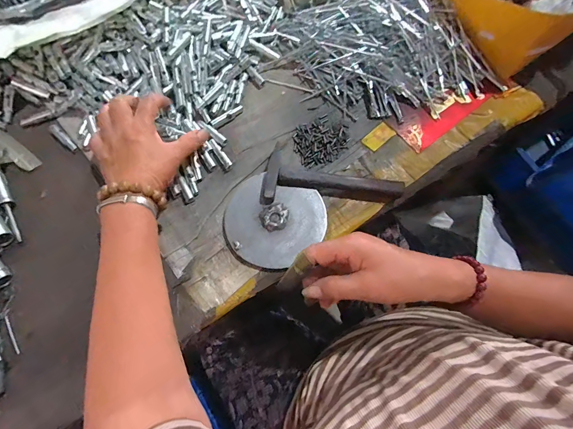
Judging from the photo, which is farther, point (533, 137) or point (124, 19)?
point (533, 137)

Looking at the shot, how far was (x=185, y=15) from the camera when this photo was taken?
0.465 meters

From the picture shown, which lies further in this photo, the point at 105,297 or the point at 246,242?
the point at 246,242

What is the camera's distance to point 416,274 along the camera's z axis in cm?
30.7

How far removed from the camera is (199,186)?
0.426 m

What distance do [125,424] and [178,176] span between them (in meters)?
0.284

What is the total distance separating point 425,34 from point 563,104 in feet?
2.705

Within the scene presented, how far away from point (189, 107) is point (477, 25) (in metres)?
0.416

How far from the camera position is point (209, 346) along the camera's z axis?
0.528 m

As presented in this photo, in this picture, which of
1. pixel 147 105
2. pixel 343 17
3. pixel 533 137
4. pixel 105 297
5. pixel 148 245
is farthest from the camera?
pixel 533 137

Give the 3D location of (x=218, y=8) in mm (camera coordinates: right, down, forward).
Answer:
(-105, -317, 495)

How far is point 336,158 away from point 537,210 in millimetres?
651

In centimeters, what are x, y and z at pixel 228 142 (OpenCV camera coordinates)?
(-8.2, -9.9, 44.5)

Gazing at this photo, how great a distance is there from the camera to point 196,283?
0.387m

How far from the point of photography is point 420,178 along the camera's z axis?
44.2cm

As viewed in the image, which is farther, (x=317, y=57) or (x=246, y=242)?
(x=317, y=57)

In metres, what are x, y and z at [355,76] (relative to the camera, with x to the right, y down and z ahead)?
(0.098, -0.197, 0.468)

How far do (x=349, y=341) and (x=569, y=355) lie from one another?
0.793ft

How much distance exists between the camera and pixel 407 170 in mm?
441

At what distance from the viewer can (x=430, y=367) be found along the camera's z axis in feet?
0.992

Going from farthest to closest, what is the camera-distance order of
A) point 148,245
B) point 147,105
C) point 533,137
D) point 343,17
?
point 533,137
point 343,17
point 147,105
point 148,245

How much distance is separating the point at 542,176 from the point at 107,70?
0.865 metres

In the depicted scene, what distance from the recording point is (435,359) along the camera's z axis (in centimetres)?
30.6
